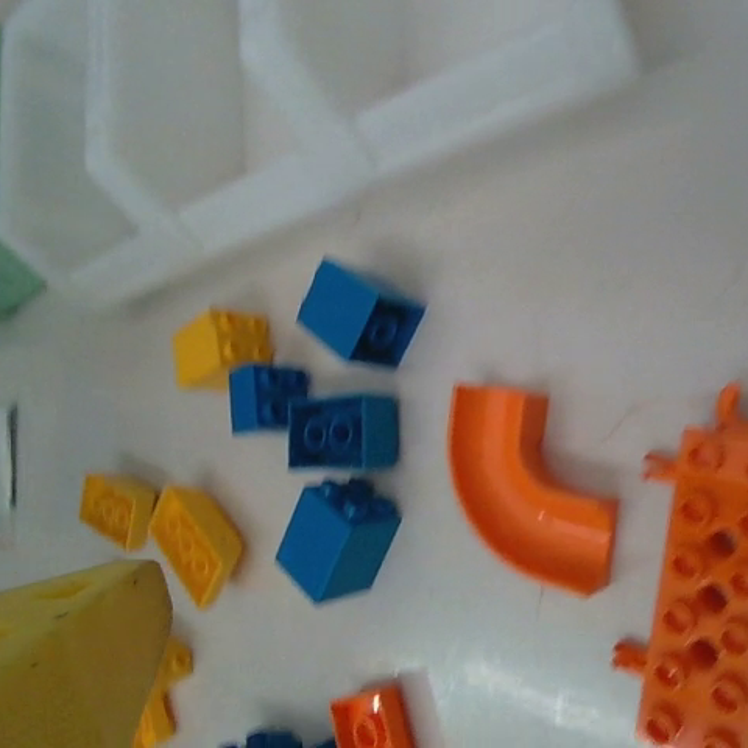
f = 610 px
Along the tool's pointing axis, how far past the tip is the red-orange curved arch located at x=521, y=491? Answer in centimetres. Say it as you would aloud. eleven centimetres
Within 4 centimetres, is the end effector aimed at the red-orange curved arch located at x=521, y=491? no
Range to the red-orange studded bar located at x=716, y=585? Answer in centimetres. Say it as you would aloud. eighteen centimetres
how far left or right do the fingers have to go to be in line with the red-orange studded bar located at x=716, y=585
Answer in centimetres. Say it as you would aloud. seven centimetres right
